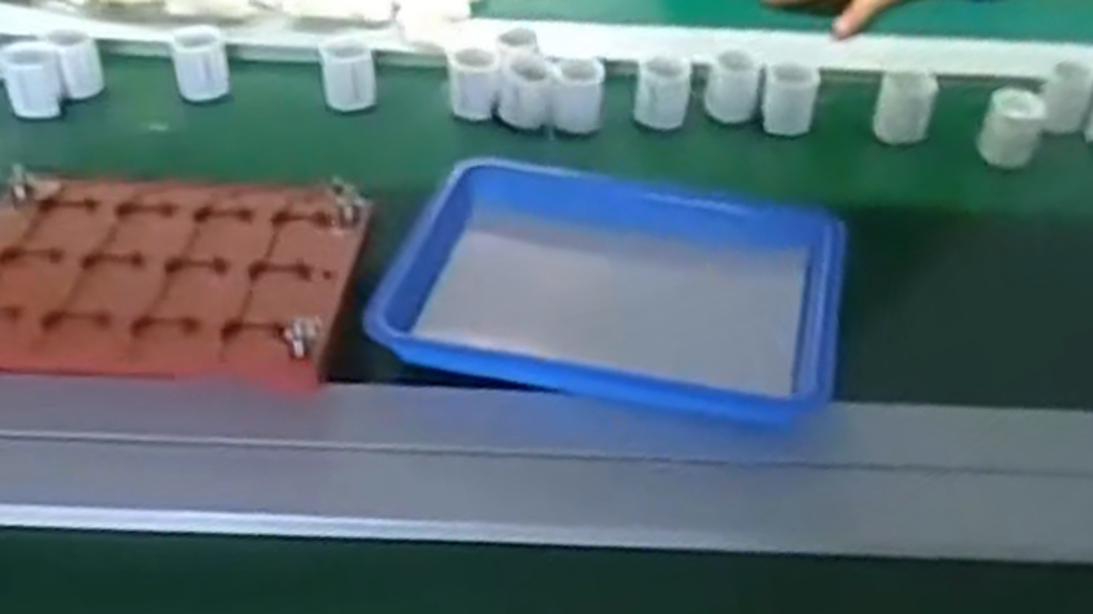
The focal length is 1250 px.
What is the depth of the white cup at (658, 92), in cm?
76.5
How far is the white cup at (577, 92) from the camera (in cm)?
76.1
